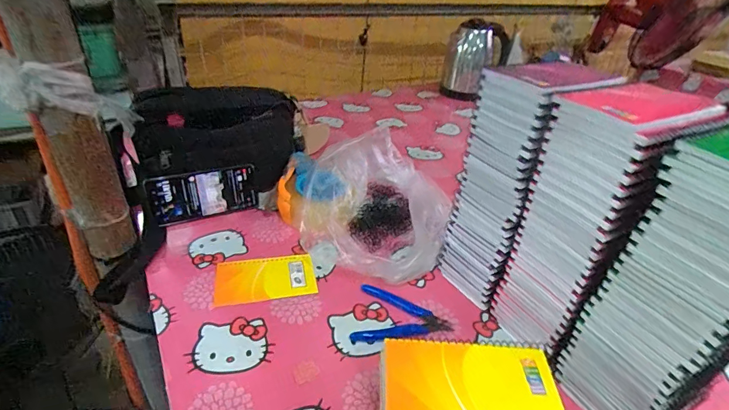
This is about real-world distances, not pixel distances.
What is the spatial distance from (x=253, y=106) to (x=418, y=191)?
0.308 meters

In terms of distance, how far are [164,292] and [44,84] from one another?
271mm

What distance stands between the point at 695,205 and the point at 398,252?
37.6 cm

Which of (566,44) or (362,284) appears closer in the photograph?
(362,284)

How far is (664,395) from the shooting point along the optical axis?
1.123ft

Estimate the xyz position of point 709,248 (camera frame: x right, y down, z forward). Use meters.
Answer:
(0.253, 0.032, 0.294)

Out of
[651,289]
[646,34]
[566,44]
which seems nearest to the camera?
[651,289]

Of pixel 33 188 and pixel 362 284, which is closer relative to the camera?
pixel 362 284

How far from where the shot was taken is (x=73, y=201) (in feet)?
1.667

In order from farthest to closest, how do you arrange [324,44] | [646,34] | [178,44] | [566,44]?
[566,44] > [646,34] > [324,44] > [178,44]

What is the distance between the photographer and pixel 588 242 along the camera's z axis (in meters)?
0.376

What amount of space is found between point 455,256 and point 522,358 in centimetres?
23.3

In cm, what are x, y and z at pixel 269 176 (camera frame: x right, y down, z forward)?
(-17.2, -5.2, 72.4)

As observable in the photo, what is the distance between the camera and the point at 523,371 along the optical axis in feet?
1.045

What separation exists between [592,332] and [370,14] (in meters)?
1.134

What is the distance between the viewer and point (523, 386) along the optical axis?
30.8 centimetres

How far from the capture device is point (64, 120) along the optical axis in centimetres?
44.9

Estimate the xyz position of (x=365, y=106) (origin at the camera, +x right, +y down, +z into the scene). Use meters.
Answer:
(0.004, -0.289, 1.172)

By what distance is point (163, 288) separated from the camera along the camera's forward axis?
523mm

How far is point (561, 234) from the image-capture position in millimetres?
402

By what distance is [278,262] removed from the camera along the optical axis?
577 millimetres

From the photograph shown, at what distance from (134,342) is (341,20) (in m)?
1.003

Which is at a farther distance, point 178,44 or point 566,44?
point 566,44
